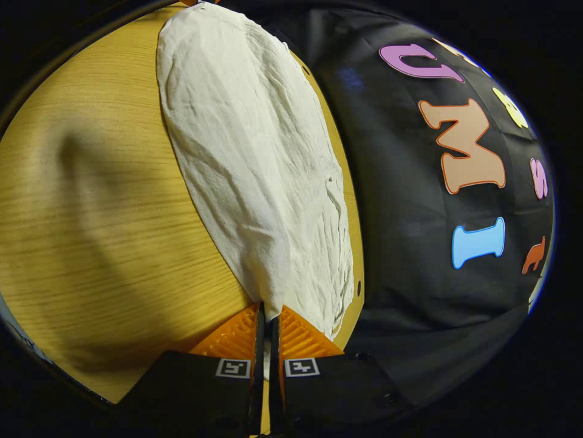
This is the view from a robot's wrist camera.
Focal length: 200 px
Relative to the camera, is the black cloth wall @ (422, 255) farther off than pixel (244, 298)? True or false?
true

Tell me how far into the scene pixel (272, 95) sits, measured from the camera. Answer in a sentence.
Seen from the camera, pixel (272, 95) lies at a depth of 0.177 meters.

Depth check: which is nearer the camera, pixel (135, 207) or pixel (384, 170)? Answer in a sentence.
Comparing how far pixel (135, 207) and pixel (384, 170) are from the camera, the nearer is pixel (135, 207).

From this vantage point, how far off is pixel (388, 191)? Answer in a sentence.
From the viewpoint of this photo, pixel (388, 191) is 0.594 meters away.

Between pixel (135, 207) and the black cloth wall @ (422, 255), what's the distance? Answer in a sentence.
In the real scene, pixel (135, 207) and the black cloth wall @ (422, 255) are separated by 0.727 meters, point to point.

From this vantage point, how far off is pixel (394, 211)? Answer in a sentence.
In this image, the depth of pixel (394, 211) is roughly 0.589 meters.

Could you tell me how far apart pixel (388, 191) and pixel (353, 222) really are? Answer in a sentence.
A string stretched from pixel (388, 191) to pixel (353, 222) would measure 0.193 meters.

